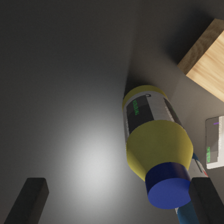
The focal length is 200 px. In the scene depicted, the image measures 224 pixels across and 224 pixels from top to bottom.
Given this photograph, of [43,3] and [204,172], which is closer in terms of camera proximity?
[43,3]

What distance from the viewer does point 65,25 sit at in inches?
7.00

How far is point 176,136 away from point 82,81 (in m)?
0.113

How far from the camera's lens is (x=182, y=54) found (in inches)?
7.48

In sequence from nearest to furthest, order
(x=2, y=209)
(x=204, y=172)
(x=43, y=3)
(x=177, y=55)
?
(x=43, y=3)
(x=177, y=55)
(x=204, y=172)
(x=2, y=209)

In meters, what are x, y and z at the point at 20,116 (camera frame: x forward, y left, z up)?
(0.226, 0.103, -0.005)

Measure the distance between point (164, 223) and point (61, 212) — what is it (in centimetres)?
17.5

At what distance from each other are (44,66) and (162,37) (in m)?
0.118

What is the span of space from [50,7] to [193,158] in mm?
225

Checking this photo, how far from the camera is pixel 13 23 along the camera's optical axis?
0.177m

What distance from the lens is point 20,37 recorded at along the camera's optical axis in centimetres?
18.3

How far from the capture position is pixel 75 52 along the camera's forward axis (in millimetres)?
190

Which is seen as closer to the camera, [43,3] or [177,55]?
[43,3]

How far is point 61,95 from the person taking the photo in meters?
0.213

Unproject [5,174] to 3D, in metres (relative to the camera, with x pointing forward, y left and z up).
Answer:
(0.272, 0.142, -0.084)

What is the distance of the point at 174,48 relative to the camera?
0.188 metres

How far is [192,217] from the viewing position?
0.186 metres

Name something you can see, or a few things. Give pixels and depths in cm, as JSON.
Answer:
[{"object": "bottle", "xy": [157, 146], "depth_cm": 13.3}]
